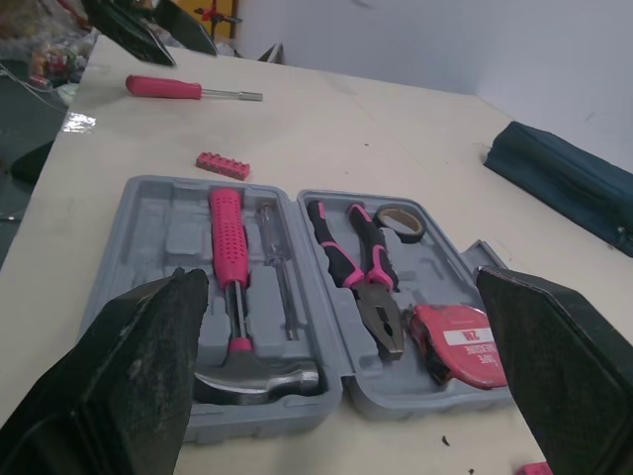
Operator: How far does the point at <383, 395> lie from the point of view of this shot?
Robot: Approximately 19.4 centimetres
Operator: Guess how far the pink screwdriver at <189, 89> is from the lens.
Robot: Approximately 47.7 centimetres
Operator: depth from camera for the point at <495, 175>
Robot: Approximately 52.4 centimetres
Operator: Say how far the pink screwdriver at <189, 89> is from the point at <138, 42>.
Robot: Approximately 12.8 centimetres
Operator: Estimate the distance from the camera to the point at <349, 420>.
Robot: Approximately 19.4 centimetres
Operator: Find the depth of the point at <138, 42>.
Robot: Approximately 34.9 centimetres
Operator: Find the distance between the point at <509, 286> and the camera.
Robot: Approximately 8.2 centimetres
